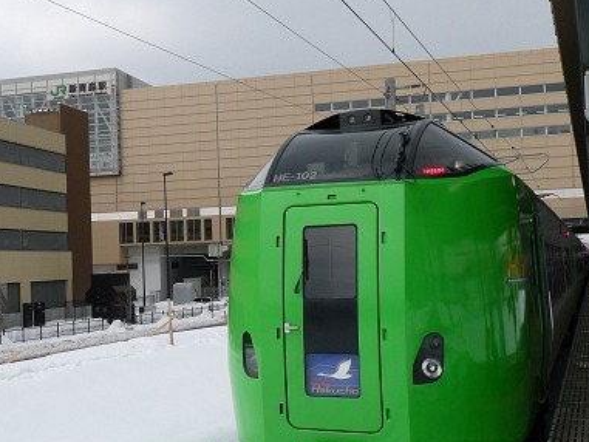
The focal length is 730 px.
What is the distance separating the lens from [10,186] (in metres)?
45.4

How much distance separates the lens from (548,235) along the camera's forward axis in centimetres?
918

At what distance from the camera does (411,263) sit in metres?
4.52

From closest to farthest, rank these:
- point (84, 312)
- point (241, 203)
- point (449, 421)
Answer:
1. point (449, 421)
2. point (241, 203)
3. point (84, 312)

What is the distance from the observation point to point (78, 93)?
77010mm

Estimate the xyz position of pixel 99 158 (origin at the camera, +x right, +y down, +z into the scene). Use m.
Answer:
(-21.00, -6.75, 77.69)

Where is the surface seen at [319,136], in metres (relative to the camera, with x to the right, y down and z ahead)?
(0.18, -0.63, 5.47)

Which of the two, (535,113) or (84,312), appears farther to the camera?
(535,113)

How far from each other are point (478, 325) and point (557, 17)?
14.0 ft

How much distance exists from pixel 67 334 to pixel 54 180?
596 inches

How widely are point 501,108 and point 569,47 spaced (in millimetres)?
63734

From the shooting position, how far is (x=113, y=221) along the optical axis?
255ft

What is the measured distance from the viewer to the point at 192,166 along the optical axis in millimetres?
75993

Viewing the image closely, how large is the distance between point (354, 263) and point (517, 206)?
1.88 metres

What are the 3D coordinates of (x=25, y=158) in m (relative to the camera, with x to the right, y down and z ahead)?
(-17.65, -4.11, 47.11)

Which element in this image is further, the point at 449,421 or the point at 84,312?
the point at 84,312

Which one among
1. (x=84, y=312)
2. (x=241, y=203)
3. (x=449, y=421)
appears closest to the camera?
(x=449, y=421)

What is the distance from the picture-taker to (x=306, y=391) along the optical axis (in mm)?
4649

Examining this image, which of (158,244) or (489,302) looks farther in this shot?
(158,244)

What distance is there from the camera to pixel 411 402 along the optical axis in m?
4.41

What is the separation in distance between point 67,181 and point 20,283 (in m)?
9.18

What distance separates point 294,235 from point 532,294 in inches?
98.6

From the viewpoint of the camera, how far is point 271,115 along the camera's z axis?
74.3 meters
